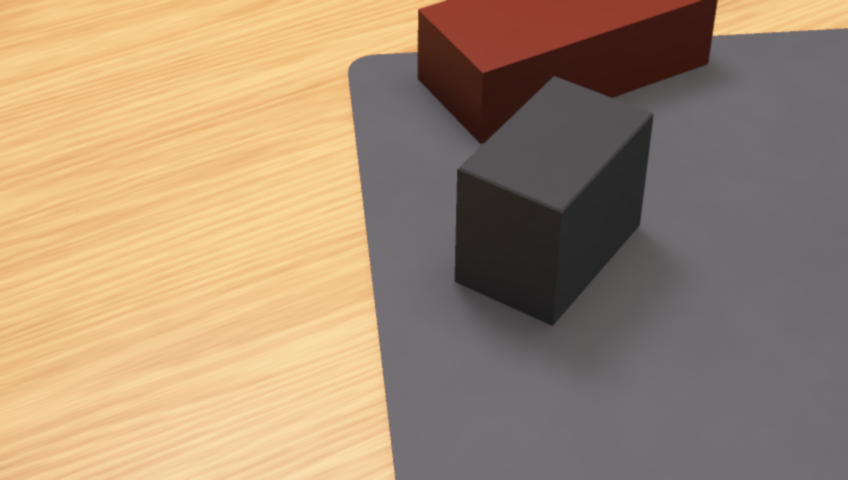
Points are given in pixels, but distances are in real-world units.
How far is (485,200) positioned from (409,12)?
8.93 inches

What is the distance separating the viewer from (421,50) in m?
0.77

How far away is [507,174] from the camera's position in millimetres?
627

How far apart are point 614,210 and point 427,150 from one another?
114mm

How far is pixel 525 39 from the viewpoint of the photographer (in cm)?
73.6

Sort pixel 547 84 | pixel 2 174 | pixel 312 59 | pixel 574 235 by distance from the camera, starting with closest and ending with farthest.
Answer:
pixel 574 235 < pixel 547 84 < pixel 2 174 < pixel 312 59

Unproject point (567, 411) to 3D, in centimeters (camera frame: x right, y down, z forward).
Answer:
(5.6, 6.7, 61.7)

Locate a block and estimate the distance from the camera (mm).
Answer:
(549, 40), 736 mm

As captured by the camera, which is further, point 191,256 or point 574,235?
point 191,256

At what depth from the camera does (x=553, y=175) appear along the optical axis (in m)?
0.63

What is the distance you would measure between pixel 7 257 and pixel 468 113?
21.9 cm

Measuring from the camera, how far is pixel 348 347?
645 mm

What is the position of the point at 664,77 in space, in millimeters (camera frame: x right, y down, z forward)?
(118, -80, 781)

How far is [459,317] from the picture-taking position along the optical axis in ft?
2.15

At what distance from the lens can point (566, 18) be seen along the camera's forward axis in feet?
2.46

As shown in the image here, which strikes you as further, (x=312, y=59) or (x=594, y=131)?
(x=312, y=59)

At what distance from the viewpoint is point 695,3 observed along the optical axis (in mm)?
761

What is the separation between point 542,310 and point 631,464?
0.268ft
